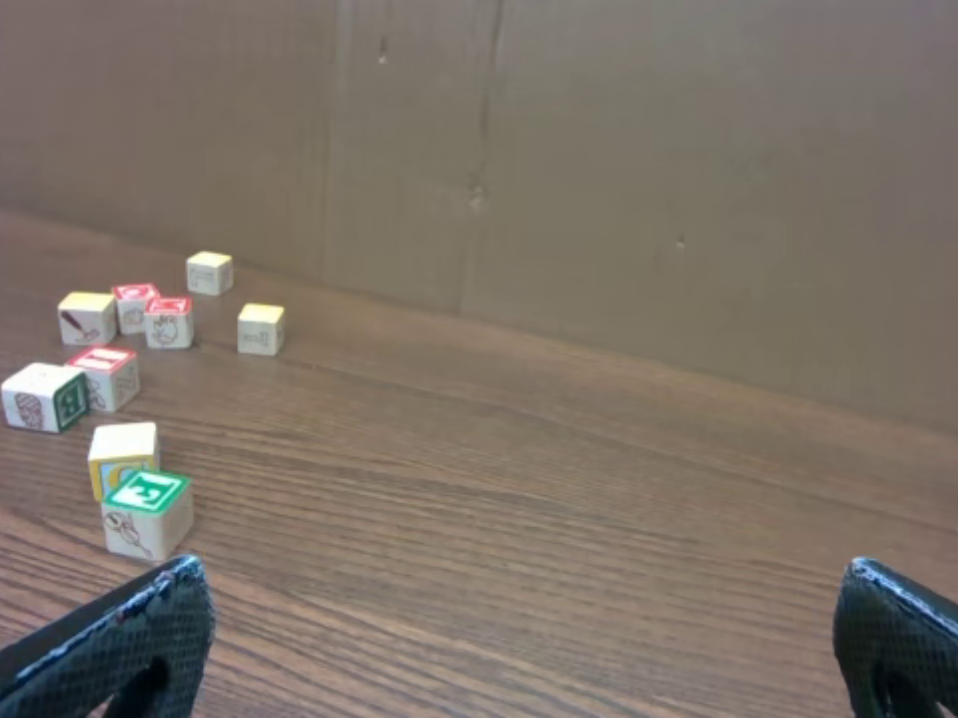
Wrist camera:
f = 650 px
Is it true that the green-faced cube @ column 146, row 507 is anywhere but the left half of the image?
A) yes B) no
B) no
A scan reads the image's pixels row by row starting from the top. Which does it reach first, the green-faced cube @ column 146, row 507 or the red-bordered white cube @ column 110, row 365?
A) the red-bordered white cube B) the green-faced cube
A) the red-bordered white cube
If the photo were read like a map with north at the top, which of the green-faced cube @ column 146, row 507 or the red-bordered white cube @ column 110, row 365 would be further north?
A) the green-faced cube B) the red-bordered white cube
B) the red-bordered white cube
